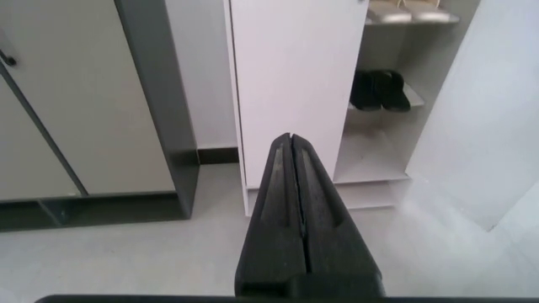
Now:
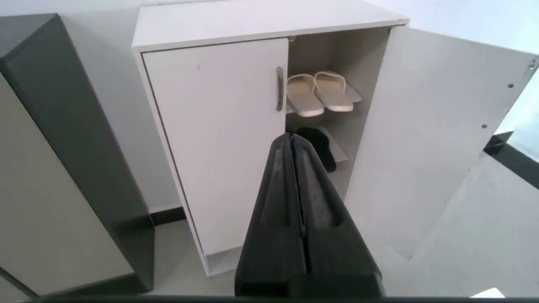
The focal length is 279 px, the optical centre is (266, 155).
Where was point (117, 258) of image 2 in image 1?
[162, 168]
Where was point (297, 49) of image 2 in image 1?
out of view
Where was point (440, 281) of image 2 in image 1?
[523, 274]
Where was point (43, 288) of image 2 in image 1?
[95, 188]
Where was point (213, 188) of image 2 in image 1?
[272, 96]
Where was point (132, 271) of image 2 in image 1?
[174, 189]
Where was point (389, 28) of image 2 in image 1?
out of view
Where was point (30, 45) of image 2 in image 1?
out of view
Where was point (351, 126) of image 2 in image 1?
[436, 60]
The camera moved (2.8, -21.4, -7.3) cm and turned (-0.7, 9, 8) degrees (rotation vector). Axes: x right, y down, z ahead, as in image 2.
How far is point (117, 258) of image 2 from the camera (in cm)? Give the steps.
Match in image 1: (162, 168)
Lens distortion: small
Without the rotation = (162, 168) rotated by (0.7, -9, -8) degrees = (112, 184)
Parallax in y = 184 − 258 = -74 px
Pixels from centre = 184 − 155 = 29 px
Depth = (focal length × move down − pixels from centre × move ahead) / parallax = (279 × (-21.4) − 29 × (-7.3)) / (-74) = (-5970.6 − (-211.7)) / (-74) = -5758.9 / (-74) = 77.8 cm
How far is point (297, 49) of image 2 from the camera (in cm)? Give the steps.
Match in image 1: out of view, so can't triangulate
Depth by eye ≈ 83.0 cm
